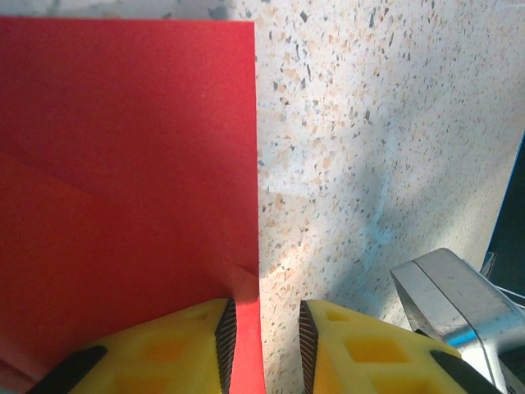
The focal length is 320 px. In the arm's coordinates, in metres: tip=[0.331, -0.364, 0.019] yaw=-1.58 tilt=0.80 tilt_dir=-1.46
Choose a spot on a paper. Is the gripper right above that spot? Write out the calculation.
Paper: pixel (124, 165)
Spot straight below the gripper: (249, 301)
Error right in the picture ≈ -0.030 m
Error up in the picture ≈ 0.050 m
Picture right, in the arm's axes = (cos(yaw), sin(yaw)) = (cos(-1.58), sin(-1.58)) = (-0.009, -1.000)
Picture up, in the arm's axes = (-sin(yaw), cos(yaw)) = (1.000, -0.009)
Move = error right · picture right + error up · picture up = -0.030 · (-0.009, -1.000) + 0.050 · (1.000, -0.009) = (0.050, 0.030) m
Target = tip + move = (0.331, -0.364) + (0.050, 0.030) = (0.381, -0.334) m
Distance to move = √(0.050² + 0.030²) = 0.058 m
Lined up (within 0.02 m)? 0.058 ≥ 0.02, so no
